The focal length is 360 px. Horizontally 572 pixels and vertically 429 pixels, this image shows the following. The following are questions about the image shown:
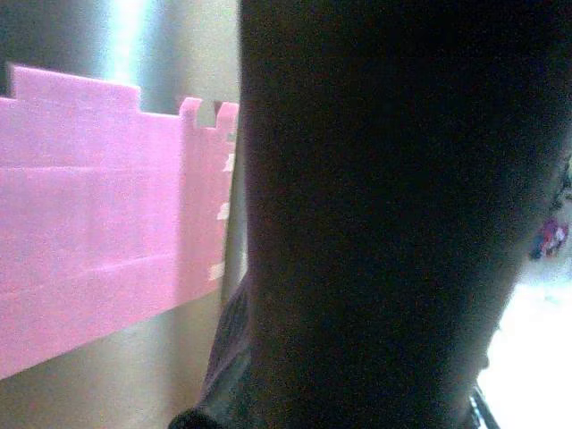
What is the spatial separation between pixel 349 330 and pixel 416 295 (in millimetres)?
14

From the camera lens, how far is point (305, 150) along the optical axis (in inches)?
2.43

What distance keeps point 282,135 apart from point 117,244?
549mm

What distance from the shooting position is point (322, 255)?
0.067 metres

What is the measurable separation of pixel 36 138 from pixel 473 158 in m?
0.480

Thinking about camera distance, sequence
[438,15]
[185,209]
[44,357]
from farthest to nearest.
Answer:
[185,209] > [44,357] > [438,15]

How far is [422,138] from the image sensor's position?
6.0 centimetres

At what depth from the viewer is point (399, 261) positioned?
0.215 ft

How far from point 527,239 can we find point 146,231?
580 mm

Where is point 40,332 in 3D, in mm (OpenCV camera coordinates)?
(-330, 167, 492)

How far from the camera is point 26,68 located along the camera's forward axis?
1.278ft

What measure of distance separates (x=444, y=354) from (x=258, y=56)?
6.5 cm

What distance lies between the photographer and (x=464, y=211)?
0.063 m

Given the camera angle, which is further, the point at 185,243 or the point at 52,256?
the point at 185,243

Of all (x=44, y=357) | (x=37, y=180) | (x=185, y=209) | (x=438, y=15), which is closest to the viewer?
(x=438, y=15)

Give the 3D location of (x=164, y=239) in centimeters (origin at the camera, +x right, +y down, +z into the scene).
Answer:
(-20.3, 5.2, 61.7)

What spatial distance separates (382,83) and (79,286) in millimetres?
567

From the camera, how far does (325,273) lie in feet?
0.221

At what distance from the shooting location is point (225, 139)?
661 millimetres

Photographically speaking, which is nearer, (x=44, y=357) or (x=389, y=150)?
(x=389, y=150)

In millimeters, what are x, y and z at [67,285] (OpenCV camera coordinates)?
(-300, 106, 502)

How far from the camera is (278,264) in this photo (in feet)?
0.227
